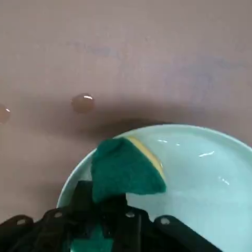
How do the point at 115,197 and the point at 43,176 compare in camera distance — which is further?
the point at 43,176

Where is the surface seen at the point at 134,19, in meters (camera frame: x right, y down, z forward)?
(0.006, -0.079, 0.151)

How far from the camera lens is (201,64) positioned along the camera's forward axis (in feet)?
0.51

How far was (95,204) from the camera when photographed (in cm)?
11.7

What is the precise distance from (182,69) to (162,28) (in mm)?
34

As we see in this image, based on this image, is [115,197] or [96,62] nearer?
[115,197]

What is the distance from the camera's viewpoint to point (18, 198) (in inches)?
7.05

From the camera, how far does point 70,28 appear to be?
154 millimetres

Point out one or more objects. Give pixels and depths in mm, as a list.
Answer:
- sponge (122, 171): 128 mm
- plate (207, 183): 168 mm

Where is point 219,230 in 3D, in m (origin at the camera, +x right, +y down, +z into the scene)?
(0.078, 0.088, 0.174)

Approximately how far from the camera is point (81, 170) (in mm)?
156

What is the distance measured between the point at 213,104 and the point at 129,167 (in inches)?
3.26

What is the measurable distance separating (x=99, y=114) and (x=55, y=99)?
0.126 feet

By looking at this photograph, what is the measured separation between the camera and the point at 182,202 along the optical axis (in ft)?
0.56

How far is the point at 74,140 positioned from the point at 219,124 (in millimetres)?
116

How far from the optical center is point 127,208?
0.358 ft

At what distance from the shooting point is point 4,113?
0.17 m

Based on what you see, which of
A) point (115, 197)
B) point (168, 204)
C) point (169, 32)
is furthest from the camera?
point (168, 204)
